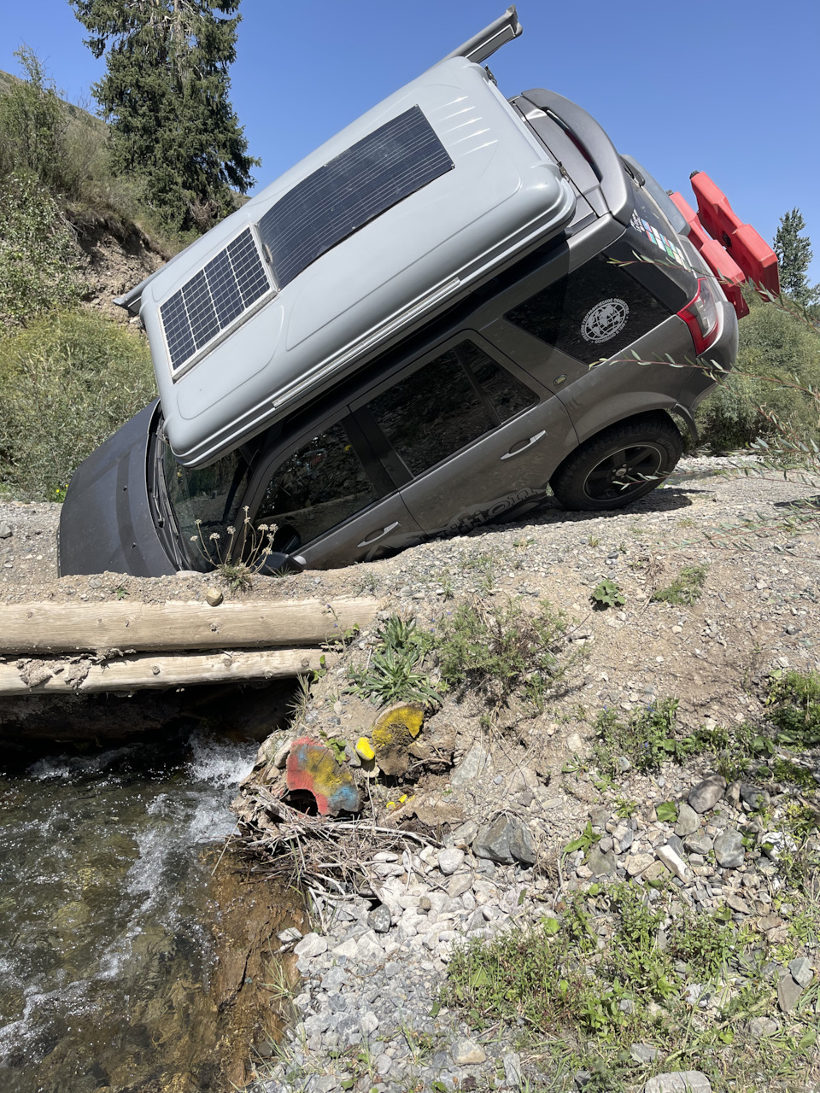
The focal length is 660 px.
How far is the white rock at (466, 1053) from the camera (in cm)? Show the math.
Endpoints: (450, 1051), (485, 1052)
Actual size ≈ 13.9 cm
Size in the image = √((485 - 450)² + (1052 - 1051)²) = 35 px
Distance from the camera = focal length · actual size / size in the image = 660 · 13.9 / 35 = 262.1 cm
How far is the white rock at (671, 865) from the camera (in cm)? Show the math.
Endpoints: (657, 847), (690, 881)
Actual size ≈ 22.3 cm
Size in the image = √((690 - 657)² + (881 - 847)²) = 47 px
Distance from the camera = focal length · actual size / size in the image = 660 · 22.3 / 47 = 313.1 cm
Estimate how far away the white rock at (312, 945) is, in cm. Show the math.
Endpoints: (294, 946), (327, 946)
Actual size ≈ 17.0 cm
Size in the image = 327 - 294 = 33 px
Distance from the camera = focal length · actual size / size in the image = 660 · 17.0 / 33 = 340.0 cm
